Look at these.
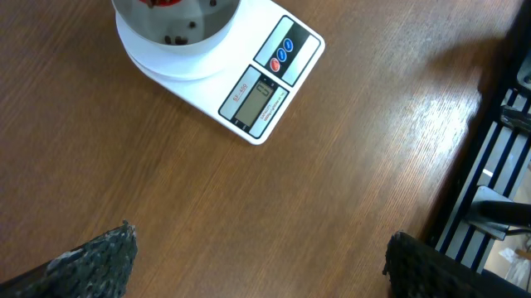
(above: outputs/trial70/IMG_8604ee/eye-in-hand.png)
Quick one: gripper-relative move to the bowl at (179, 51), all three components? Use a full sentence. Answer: Your fingertips get to the bowl at (179, 51) if you move the hand 8.1 cm left, 4.4 cm up and 19.6 cm forward.
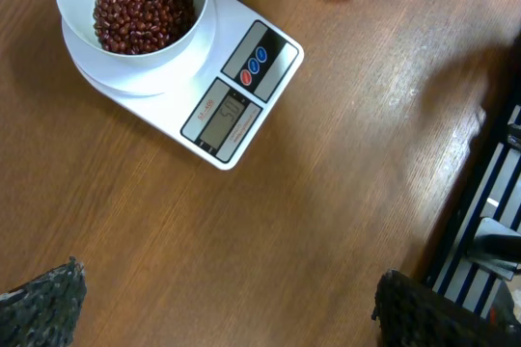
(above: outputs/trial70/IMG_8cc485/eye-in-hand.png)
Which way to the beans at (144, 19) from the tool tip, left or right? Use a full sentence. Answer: Horizontally, the beans at (144, 19) is offset from the gripper to the left.
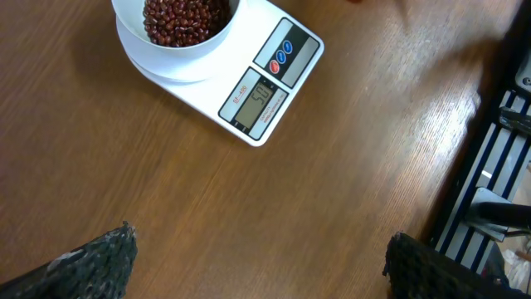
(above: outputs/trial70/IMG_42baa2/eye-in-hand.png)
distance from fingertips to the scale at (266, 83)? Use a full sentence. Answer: Distance from the claw tips to the scale at (266, 83) is estimated at 24.2 cm.
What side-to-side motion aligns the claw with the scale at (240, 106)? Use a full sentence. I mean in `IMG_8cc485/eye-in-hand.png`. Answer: Lining my fingers up with the scale at (240, 106) takes a sideways move of 0.5 cm right.
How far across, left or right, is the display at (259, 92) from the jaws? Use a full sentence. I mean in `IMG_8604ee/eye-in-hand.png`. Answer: Relative to the jaws, the side-to-side position of the display at (259, 92) is 0.7 cm left.
